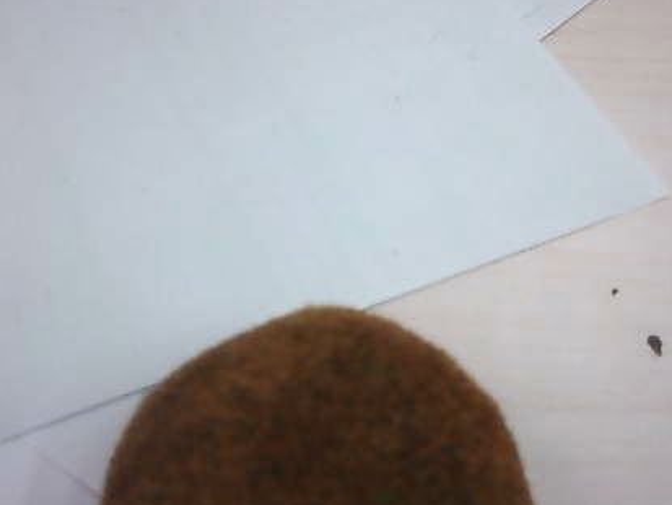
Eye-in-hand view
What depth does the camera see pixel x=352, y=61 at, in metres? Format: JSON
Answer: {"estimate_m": 0.203}
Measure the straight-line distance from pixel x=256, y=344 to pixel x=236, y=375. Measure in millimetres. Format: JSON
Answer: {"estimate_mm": 5}
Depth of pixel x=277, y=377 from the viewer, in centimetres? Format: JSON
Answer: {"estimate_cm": 8.9}
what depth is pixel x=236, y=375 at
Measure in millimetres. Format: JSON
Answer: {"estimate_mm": 90}
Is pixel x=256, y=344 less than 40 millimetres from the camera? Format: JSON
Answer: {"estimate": false}
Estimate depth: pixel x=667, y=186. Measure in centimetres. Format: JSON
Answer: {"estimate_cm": 18.6}
